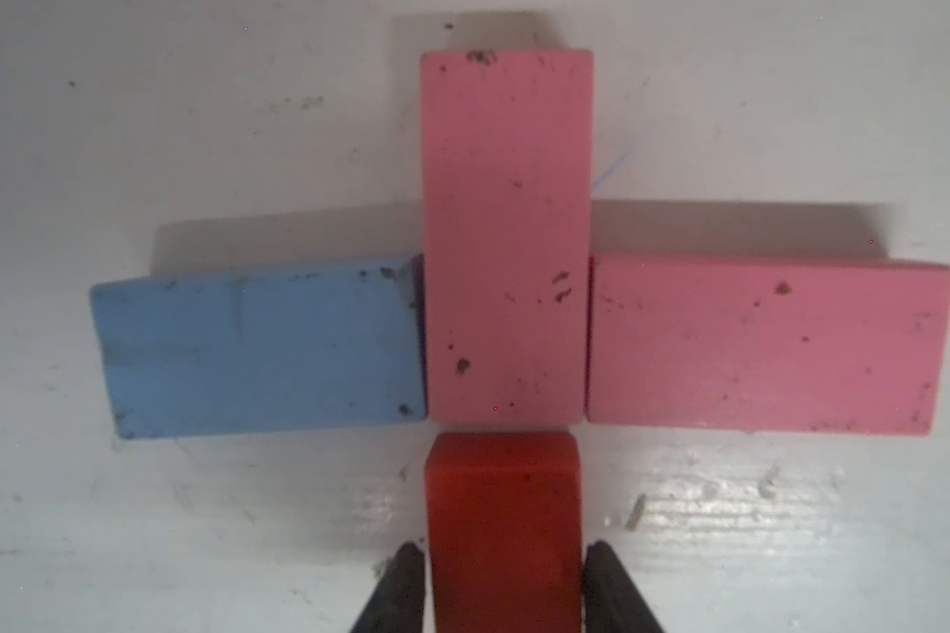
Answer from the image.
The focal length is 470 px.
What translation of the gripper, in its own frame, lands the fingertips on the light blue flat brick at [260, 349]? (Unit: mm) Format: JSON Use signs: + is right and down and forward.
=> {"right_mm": -44, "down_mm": -42, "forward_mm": 10}
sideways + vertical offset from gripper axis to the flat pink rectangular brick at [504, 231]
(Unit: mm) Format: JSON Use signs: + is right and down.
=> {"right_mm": 1, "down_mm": -62}
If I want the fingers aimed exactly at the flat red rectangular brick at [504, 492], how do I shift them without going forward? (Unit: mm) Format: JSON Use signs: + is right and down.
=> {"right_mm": 1, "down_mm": -20}
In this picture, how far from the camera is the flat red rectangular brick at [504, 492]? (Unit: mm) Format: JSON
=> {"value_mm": 85}
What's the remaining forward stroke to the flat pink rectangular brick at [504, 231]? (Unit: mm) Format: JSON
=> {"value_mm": 13}
